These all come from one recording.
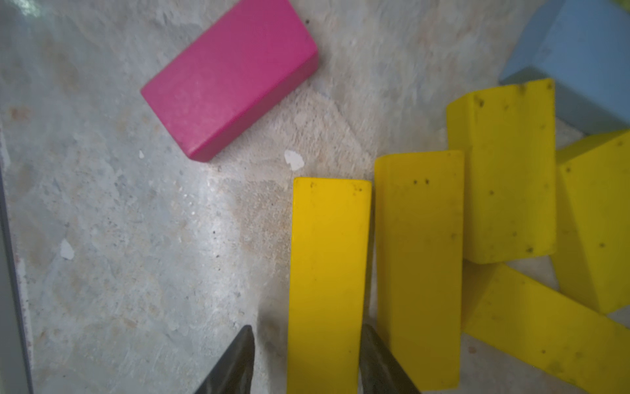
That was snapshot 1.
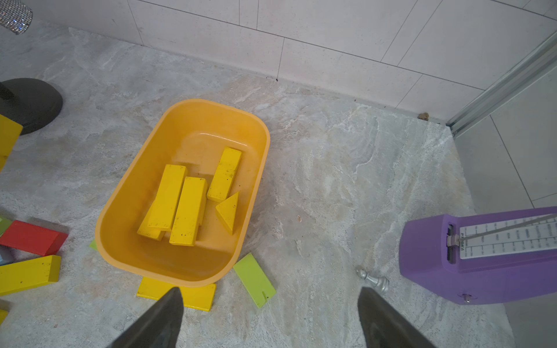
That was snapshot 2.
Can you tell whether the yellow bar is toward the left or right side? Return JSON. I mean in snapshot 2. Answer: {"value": "left"}
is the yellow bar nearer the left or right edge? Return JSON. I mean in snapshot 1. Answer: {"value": "right"}
